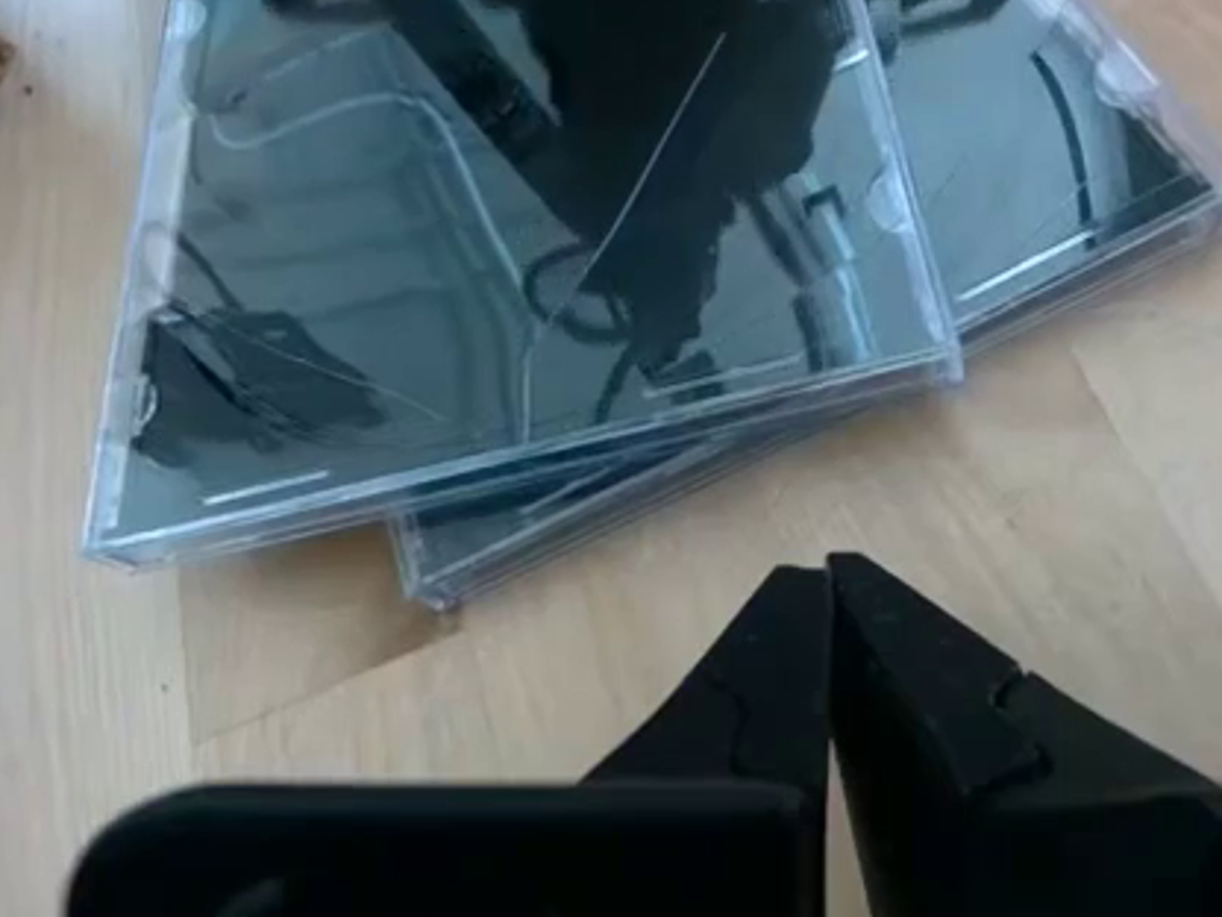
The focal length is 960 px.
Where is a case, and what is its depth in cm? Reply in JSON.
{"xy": [530, 254], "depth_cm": 15.3}
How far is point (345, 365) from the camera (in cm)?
15.1
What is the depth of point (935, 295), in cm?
13.5
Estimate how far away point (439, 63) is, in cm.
17.3
